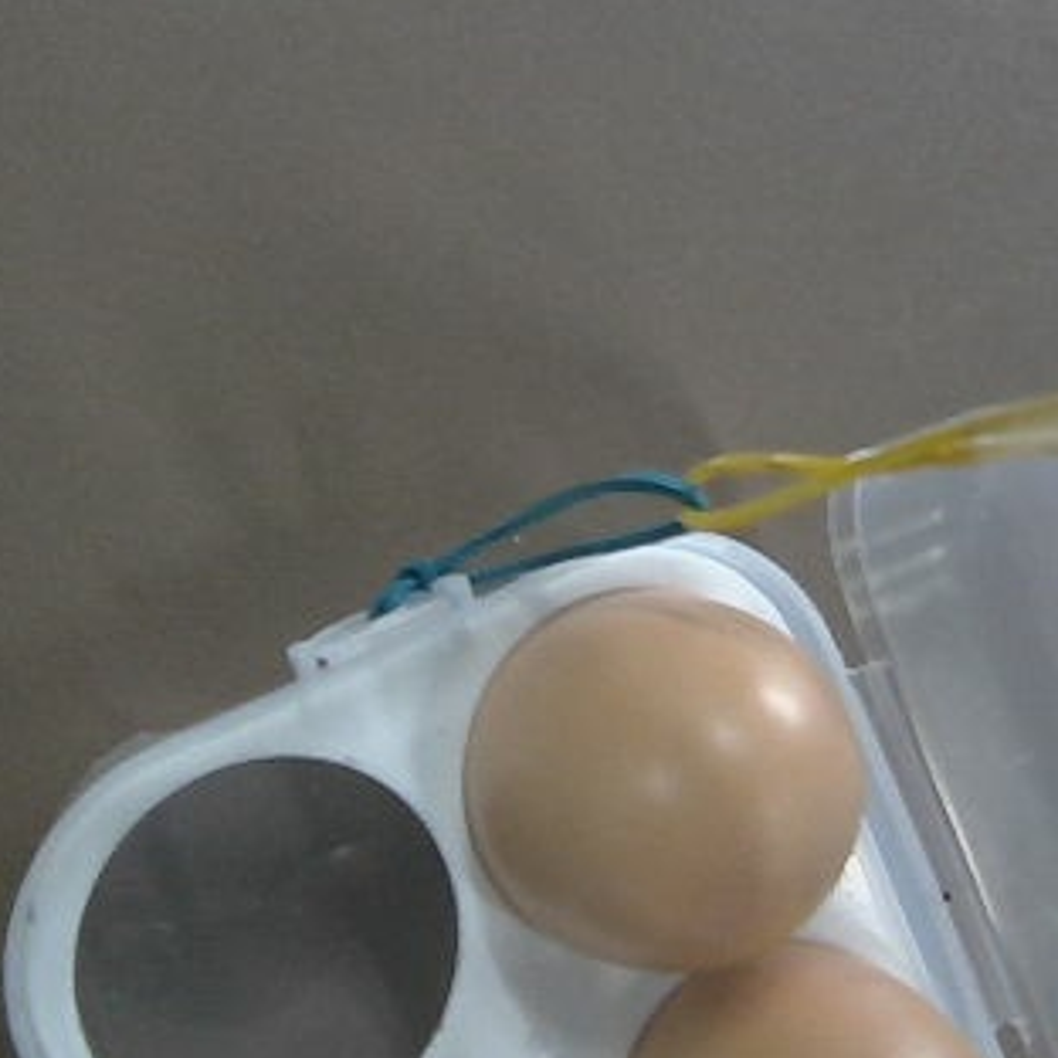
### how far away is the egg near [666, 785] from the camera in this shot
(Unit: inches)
6.3 in

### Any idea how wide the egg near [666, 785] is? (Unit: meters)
0.043 m

